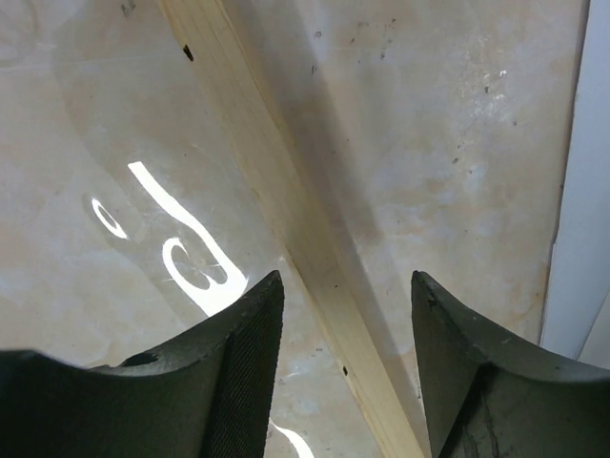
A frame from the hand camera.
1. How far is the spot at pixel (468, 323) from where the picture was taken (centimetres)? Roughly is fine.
9 cm
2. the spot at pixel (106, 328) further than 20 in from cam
No
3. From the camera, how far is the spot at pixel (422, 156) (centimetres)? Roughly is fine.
16 cm
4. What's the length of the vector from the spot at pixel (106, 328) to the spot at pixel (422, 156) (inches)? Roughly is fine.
6 in
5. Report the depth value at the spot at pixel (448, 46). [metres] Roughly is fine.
0.14 m
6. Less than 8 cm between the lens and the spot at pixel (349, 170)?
No
